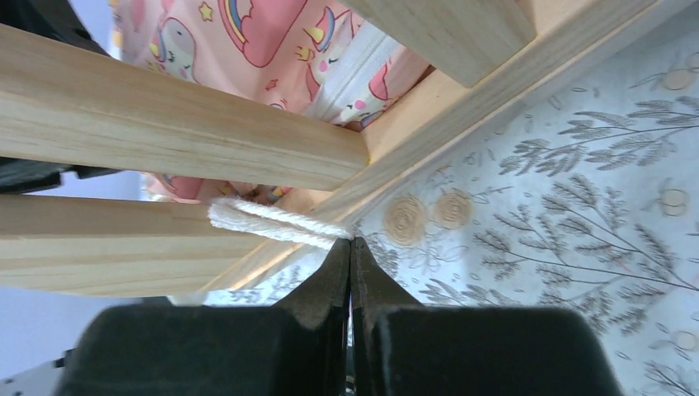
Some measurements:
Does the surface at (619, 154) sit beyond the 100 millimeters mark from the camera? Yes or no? yes
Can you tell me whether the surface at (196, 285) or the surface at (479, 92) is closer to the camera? the surface at (479, 92)
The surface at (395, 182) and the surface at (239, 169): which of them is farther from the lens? the surface at (395, 182)
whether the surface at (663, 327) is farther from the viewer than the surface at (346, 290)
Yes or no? yes
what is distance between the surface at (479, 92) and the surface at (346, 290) 82 millimeters
